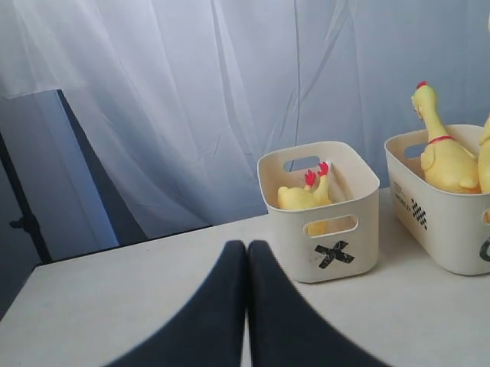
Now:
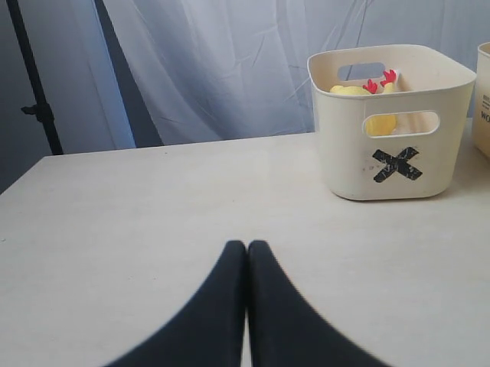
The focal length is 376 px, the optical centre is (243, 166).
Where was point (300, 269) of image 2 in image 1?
hidden
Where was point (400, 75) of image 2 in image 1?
[332, 164]
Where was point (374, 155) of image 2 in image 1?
[315, 249]
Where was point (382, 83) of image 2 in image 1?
[319, 173]
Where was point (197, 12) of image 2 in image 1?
[160, 121]
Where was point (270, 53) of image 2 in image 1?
[227, 146]
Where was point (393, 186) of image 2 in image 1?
[334, 270]
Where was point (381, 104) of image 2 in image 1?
[314, 215]
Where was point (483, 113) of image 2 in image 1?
[396, 195]
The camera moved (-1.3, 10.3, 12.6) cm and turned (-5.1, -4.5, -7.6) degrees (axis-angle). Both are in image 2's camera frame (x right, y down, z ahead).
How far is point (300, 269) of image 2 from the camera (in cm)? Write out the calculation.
Same point in image 1: hidden, so can't triangulate
Depth by eye ~ 38.6 cm
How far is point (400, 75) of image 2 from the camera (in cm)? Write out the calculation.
Same point in image 1: (332, 164)
Lens distortion: small
With the camera's turn undone = (332, 164) rotated by (5.1, 4.5, 7.6) degrees = (366, 144)
Shift in y = 144 - 75 = 69 px
Pixels from centre = 144 - 166 = -22 px
Depth = (focal length * move down - pixels from centre * move ahead) / shift = (376 * 10.3 - (-22) * 12.6) / 69 = (3872.8 - (-277.2)) / 69 = 4150 / 69 = 60.1 cm
